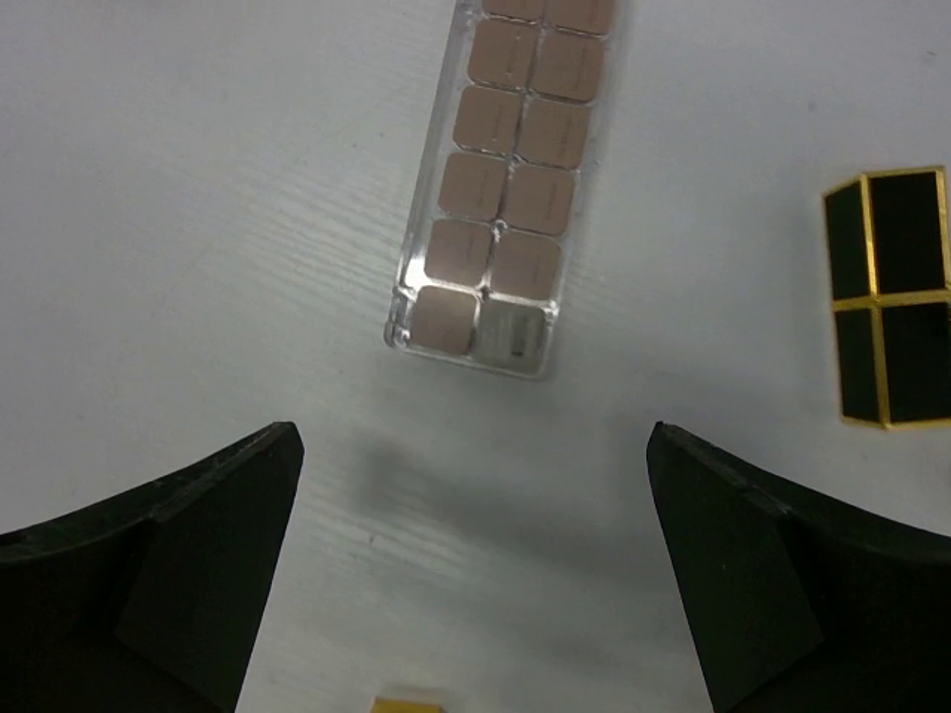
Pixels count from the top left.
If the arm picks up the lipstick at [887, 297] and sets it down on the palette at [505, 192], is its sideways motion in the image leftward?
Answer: yes
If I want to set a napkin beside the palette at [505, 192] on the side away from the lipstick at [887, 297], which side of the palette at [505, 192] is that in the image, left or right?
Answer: left
